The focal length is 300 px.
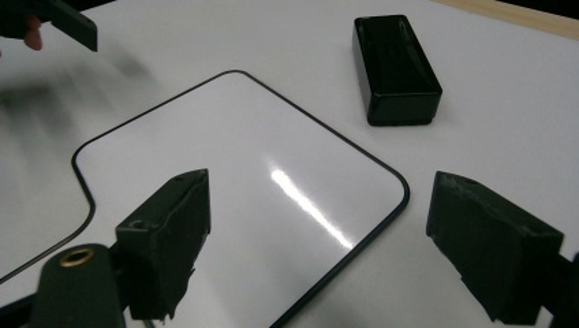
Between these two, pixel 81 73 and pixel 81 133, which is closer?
pixel 81 133

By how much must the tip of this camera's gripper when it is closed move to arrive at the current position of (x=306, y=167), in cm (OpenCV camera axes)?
(0.3, -0.7, 8.4)

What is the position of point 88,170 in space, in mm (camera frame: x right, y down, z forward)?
(-146, 4, 215)

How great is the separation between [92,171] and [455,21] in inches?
14.51

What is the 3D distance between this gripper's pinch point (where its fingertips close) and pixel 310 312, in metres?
0.068

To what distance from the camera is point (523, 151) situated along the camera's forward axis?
0.633ft

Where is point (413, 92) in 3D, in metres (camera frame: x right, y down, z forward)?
(0.085, -0.049, 0.201)

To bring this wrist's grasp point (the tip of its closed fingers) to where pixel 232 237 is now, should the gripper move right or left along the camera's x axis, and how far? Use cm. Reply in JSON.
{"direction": "left", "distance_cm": 4.1}

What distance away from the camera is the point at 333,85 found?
25.7 cm

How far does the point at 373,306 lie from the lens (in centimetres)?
14.0

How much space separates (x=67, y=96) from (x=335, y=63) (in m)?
0.263

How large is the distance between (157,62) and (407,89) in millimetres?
255

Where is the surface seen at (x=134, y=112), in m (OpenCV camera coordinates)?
(-0.136, -0.046, 0.260)

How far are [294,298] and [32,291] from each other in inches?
5.61

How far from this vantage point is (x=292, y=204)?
0.179 m

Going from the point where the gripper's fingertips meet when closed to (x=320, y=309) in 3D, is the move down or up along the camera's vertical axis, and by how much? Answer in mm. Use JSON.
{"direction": "down", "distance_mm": 61}

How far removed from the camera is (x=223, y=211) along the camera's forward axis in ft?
0.593

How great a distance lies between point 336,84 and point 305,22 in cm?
12.7

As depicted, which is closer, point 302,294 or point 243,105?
point 302,294

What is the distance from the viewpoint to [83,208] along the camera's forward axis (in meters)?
0.196

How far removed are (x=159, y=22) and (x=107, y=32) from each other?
0.220 ft

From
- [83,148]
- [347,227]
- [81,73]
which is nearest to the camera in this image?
[347,227]

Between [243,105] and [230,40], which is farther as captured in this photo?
[230,40]

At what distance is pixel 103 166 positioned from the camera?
0.216m

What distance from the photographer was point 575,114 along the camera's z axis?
0.210 m

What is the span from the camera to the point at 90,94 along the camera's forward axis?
0.938 ft

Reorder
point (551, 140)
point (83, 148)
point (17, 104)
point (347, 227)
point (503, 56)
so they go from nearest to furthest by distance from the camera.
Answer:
point (347, 227) → point (551, 140) → point (83, 148) → point (503, 56) → point (17, 104)
